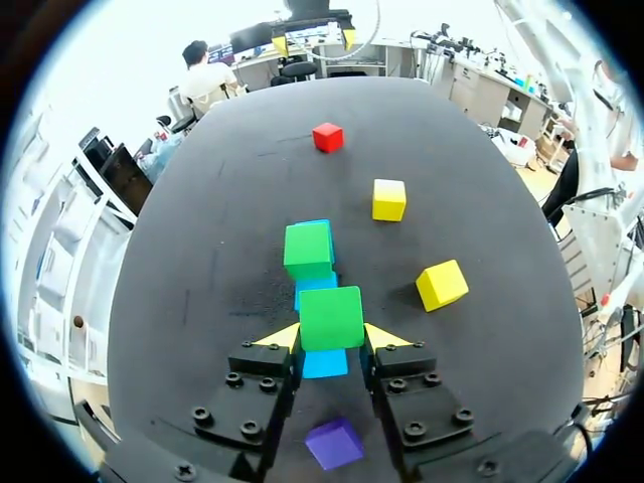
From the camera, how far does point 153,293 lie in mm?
188

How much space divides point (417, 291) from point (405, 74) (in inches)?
114.08

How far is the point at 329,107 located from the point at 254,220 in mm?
303

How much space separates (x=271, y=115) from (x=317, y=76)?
2.197m

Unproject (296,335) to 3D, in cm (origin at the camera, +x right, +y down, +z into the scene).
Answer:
(-1.7, 4.3, 9.4)

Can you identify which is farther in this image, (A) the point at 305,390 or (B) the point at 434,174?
(B) the point at 434,174

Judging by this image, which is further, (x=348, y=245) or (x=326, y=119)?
(x=326, y=119)

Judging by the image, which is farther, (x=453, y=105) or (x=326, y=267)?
(x=453, y=105)

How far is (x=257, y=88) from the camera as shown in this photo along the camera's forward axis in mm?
1981

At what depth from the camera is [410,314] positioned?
6.54 inches

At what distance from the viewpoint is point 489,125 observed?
130.3cm

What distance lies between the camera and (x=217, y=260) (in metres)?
0.206

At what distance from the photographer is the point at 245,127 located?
0.359 meters

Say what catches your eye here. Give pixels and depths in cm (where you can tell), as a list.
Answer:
- purple cube (334, 443)
- green cube (331, 317): 9.8 cm

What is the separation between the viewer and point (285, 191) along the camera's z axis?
247 mm

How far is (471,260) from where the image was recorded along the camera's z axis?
0.607 ft

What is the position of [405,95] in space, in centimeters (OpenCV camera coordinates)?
(17.7, -36.7, 39.7)

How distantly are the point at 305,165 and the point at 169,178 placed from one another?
28.0 cm
